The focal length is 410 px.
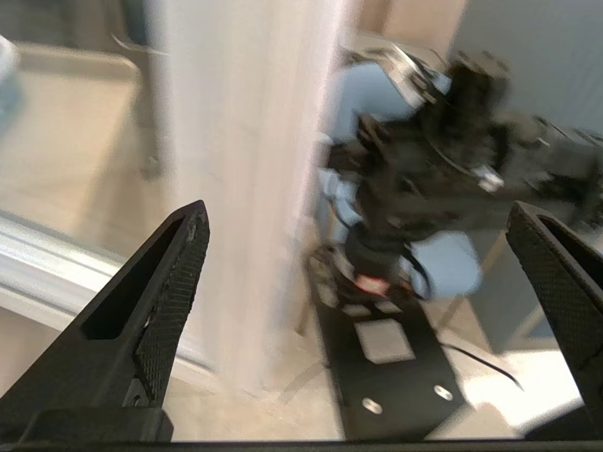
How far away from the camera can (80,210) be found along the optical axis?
0.468 meters

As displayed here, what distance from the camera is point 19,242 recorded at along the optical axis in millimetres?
421

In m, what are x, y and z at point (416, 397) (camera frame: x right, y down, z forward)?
(0.135, 0.202, 0.472)

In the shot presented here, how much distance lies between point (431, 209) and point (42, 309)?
0.380 meters

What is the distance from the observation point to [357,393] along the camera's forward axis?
464 millimetres

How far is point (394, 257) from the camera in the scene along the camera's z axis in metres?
0.501

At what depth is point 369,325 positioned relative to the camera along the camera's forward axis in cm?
53.0

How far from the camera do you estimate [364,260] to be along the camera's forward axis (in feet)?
1.670

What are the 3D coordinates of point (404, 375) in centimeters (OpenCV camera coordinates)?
(12.5, 18.1, 48.7)

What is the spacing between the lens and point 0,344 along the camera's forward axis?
13.34 inches

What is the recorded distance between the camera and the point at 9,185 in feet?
1.553

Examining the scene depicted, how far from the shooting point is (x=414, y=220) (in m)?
0.433

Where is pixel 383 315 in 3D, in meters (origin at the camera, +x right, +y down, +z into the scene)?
(0.111, 0.120, 0.545)

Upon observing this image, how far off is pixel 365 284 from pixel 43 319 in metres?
0.350

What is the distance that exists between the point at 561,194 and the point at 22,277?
579 mm

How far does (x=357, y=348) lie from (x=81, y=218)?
352mm

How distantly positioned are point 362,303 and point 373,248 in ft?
0.318
